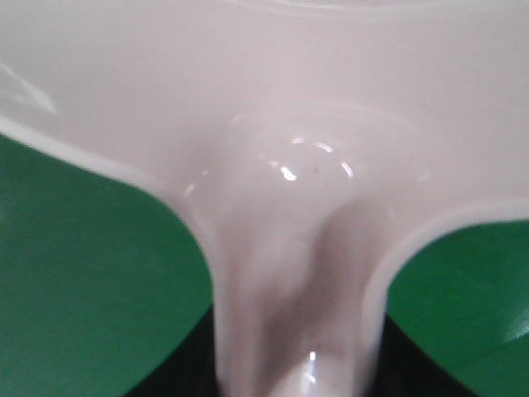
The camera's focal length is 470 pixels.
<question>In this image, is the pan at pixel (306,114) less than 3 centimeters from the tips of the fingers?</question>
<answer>no</answer>
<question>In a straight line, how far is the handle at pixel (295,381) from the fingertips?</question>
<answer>~25 millimeters</answer>
